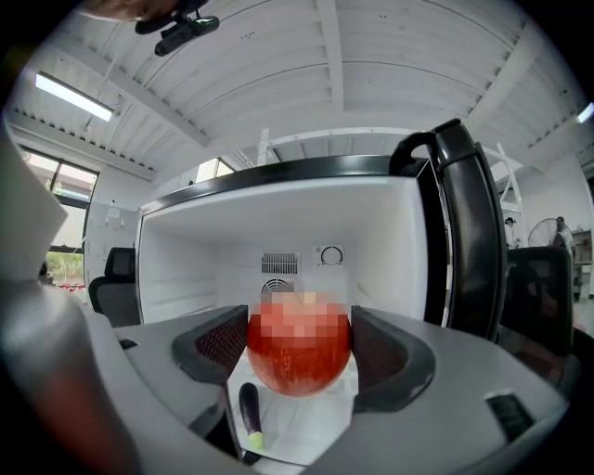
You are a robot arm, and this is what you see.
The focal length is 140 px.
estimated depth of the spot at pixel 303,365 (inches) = 2.5
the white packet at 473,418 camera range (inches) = not in frame
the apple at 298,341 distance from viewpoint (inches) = 2.7
